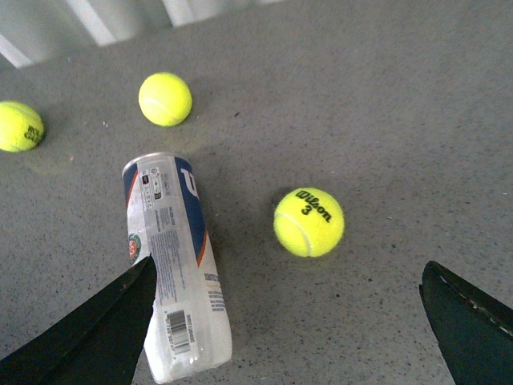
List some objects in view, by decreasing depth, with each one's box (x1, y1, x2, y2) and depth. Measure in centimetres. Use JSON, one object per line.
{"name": "yellow tennis ball", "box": [0, 101, 44, 152], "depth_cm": 43.4}
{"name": "yellow tennis ball", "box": [139, 72, 192, 127], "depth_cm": 40.3}
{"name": "yellow tennis ball", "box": [274, 188, 345, 257], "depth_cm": 28.4}

